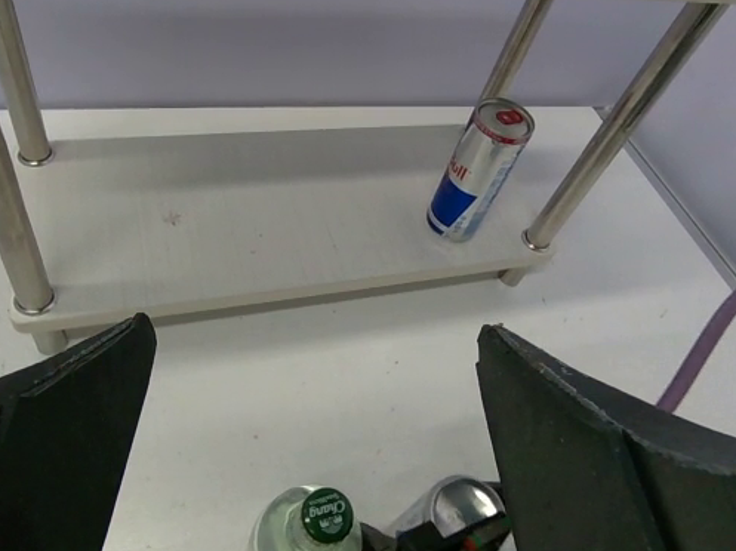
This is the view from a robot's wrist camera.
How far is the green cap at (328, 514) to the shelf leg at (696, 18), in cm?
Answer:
39.9
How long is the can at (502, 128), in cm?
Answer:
13.8
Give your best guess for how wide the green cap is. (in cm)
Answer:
2.7
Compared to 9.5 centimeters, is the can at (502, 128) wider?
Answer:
no
